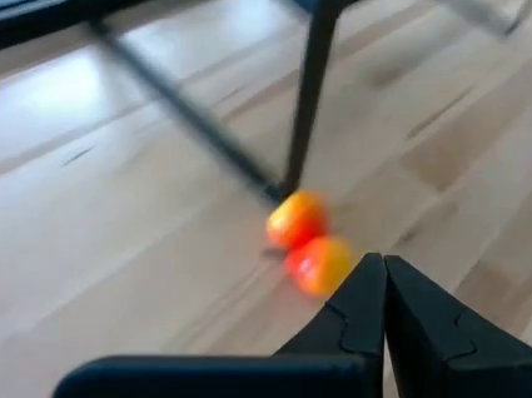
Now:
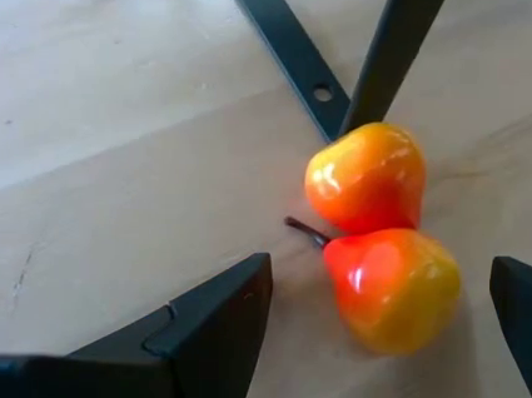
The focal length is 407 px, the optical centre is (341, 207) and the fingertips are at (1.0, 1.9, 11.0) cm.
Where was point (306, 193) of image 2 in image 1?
[269, 234]
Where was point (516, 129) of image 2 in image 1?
[369, 177]
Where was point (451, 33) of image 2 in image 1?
[326, 129]
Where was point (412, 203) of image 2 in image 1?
[322, 225]
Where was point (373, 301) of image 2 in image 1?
[313, 273]
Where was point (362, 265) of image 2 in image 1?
[305, 259]
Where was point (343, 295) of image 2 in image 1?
[300, 277]
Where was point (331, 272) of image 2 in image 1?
[291, 269]
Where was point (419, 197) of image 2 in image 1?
[326, 223]
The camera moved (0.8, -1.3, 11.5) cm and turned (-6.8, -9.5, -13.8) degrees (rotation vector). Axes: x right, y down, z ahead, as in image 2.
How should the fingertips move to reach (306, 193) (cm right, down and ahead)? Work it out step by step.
In image 1: (269, 234)
Lens distortion: small
Corrected for the turn = (269, 234) rotated by (6.8, 9.5, 13.8) degrees = (338, 176)
Parallax in x = 338 - 306 = 32 px
Pixels from centre = 338 - 341 = -3 px
Depth = (focal length · move right - pixels from centre · move ahead) / parallax = (407 · 0.8 - (-3) · 11.5) / 32 = (325.6 - (-34.5)) / 32 = 360.1 / 32 = 11.3 cm
Right of the camera = (x - centre x) · depth / focal length = (306 - 341) · 11.3 / 407 = -1.0 cm
Down from the camera = (y - centre y) · depth / focal length = (193 - 207) · 11.3 / 407 = -0.4 cm
Offset = (right, down, depth) - fingertips = (-1.0, -0.4, 11.3) - (1.0, 1.9, 11.0) = (-2.0, -2.3, 0.3) cm
If I closed now, would that point be between the fingertips? no
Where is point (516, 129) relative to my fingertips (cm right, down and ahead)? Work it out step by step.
In image 1: (369, 177)
Lens distortion: small
Corrected for the turn = (369, 177) rotated by (6.8, 9.5, 13.8) degrees = (451, 143)
Parallax in x = 451 - 516 = -65 px
Pixels from centre = 451 - 341 = 110 px
Depth = (focal length · move right - pixels from centre · move ahead) / parallax = (407 · 0.8 - 110 · 11.5) / (-65) = (325.6 - 1265) / (-65) = -939.4 / (-65) = 14.5 cm
Right of the camera = (x - centre x) · depth / focal length = (516 - 341) · 14.5 / 407 = 6.2 cm
Down from the camera = (y - centre y) · depth / focal length = (129 - 207) · 14.5 / 407 = -2.8 cm
Offset = (right, down, depth) - fingertips = (6.2, -2.8, 14.5) - (1.0, 1.9, 11.0) = (5.2, -4.7, 3.5) cm
If I closed now, would that point be between the fingertips? no
